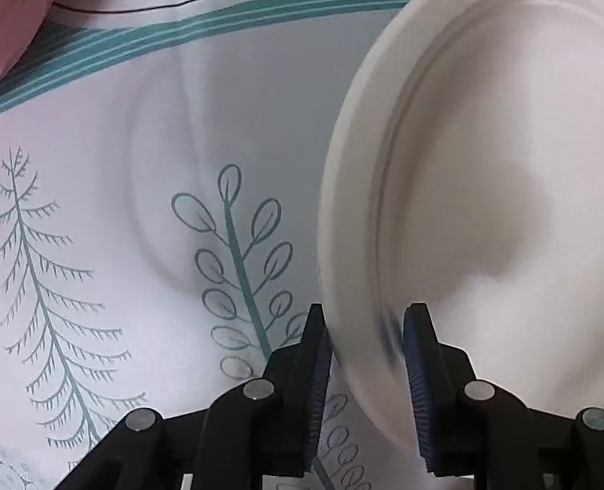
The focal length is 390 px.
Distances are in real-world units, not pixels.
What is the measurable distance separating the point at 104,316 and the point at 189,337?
0.034 metres

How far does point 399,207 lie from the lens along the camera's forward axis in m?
0.131

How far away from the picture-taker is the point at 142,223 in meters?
0.129

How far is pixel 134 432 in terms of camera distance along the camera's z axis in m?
0.070

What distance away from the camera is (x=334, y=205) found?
118 millimetres

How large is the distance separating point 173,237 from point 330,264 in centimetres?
5.5

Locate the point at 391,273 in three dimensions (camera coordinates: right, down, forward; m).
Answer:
(0.031, 0.010, 0.135)

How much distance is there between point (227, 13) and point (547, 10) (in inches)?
5.17

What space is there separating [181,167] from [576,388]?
20.4 centimetres

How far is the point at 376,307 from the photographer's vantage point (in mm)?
124

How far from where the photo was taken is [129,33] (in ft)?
0.401

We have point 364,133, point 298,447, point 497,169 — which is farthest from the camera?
point 497,169

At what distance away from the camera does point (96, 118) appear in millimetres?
124

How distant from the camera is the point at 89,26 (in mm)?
120

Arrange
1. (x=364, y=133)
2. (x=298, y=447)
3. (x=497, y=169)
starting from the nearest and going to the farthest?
(x=298, y=447), (x=364, y=133), (x=497, y=169)

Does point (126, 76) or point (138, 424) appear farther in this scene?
point (126, 76)

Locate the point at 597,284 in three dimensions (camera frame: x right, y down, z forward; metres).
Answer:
(0.142, 0.022, 0.150)

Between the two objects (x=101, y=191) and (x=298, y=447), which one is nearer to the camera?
(x=298, y=447)

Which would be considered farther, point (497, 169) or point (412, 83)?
point (497, 169)

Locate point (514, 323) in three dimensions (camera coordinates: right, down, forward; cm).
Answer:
(9.0, 3.6, 14.8)

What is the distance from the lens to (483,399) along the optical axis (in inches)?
2.76

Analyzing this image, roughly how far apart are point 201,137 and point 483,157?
0.105m

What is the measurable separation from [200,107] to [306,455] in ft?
0.367
